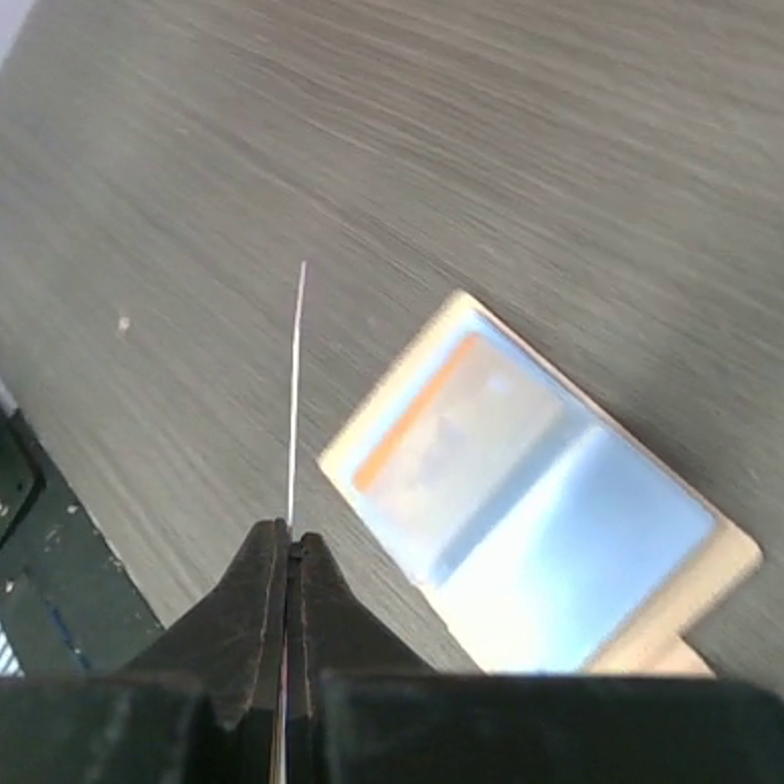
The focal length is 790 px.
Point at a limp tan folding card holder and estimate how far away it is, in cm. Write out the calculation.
Pixel: (566, 556)
Edges: (452, 631), (625, 433)
Size in the image = sqrt((625 - 452)^2 + (631 - 433)^2) = 263 px
Real size ≈ 10.2 cm
Distance = focal length * real size / size in the image = 790 * 10.2 / 263 = 30.6 cm
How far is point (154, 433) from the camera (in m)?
0.452
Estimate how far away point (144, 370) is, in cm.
46.8
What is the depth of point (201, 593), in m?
0.408
